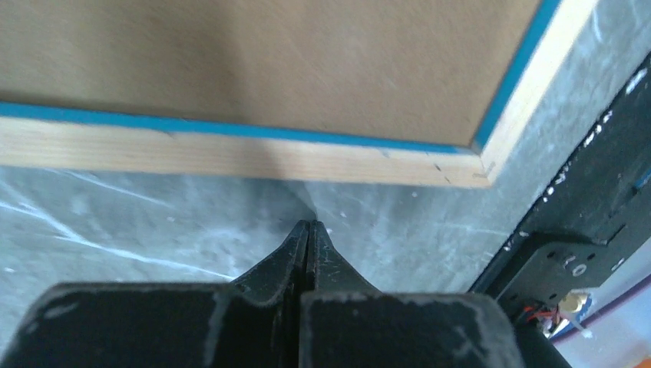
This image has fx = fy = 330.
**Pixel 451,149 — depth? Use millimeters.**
Approximately 128 millimeters.

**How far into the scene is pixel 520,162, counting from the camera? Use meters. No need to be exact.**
Approximately 0.16 meters.

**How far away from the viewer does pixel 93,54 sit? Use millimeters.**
Approximately 84 millimeters.

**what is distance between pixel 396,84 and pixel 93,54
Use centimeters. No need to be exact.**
Approximately 9 centimeters.

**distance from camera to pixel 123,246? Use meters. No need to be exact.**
Approximately 0.13 meters.

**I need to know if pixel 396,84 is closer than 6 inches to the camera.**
Yes.

